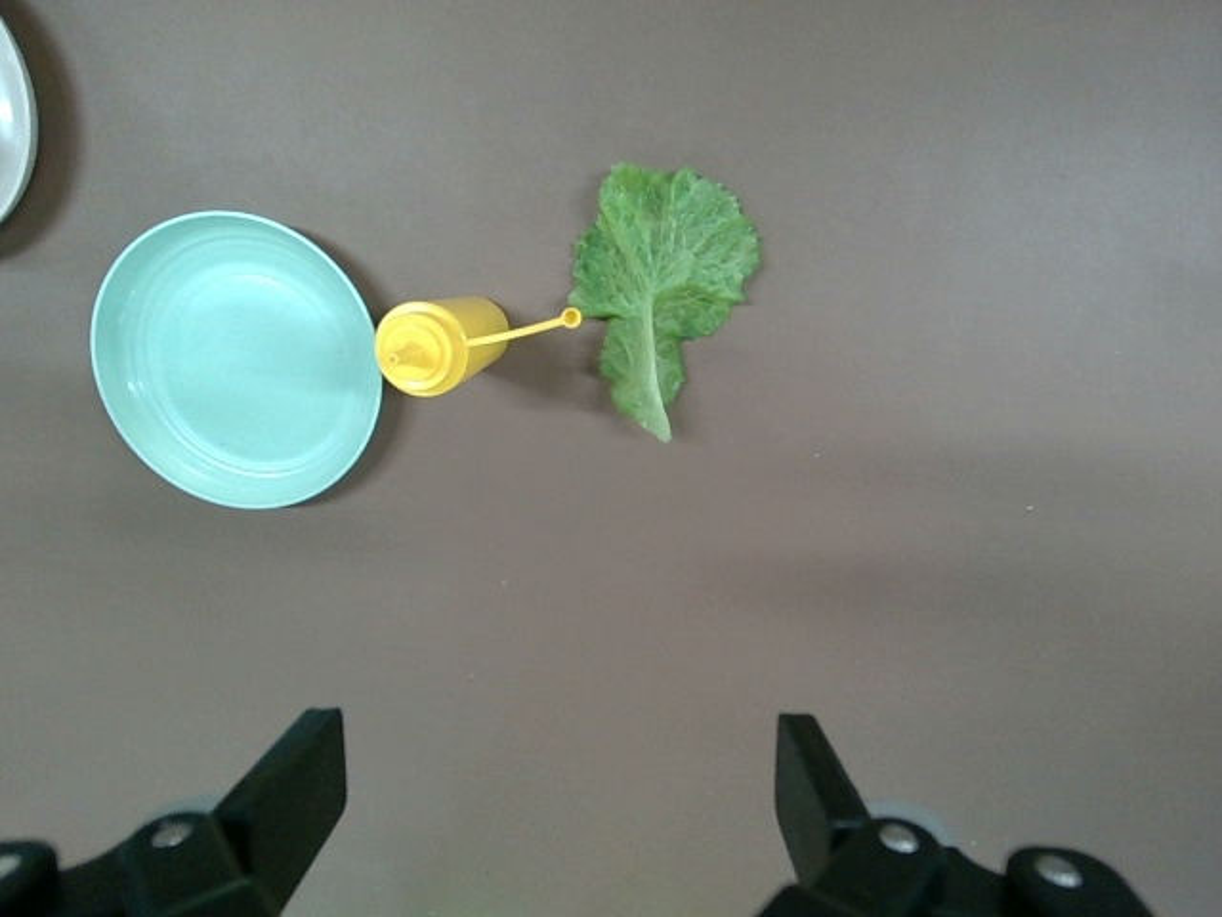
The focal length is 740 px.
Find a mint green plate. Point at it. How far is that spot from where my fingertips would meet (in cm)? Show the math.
Where the fingertips would meet: pixel (567, 730), depth ≈ 16.4 cm
Mint green plate: pixel (235, 367), depth ≈ 51.0 cm
Forward = object depth − fingertip depth = 51.0 − 16.4 = 34.6 cm
Right of the fingertips ≈ -25.3 cm
Down from the fingertips ≈ -12.5 cm
Distance = √(forward² + right² + down²) = √(34.6² + (-25.3)² + (-12.5)²) = 44.6 cm
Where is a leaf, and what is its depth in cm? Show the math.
Position in the image: (669, 253)
Opposite edges: (603, 374), (704, 179)
Size in pixels = √((704 − 603)² + (374 − 179)²) = 220 px
True size ≈ 13.9 cm
Depth = focal length × true size ÷ size in pixels = 740 × 13.9 ÷ 220 = 46.8 cm
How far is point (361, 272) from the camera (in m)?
0.50
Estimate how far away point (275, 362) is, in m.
0.51
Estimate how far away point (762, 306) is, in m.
0.49
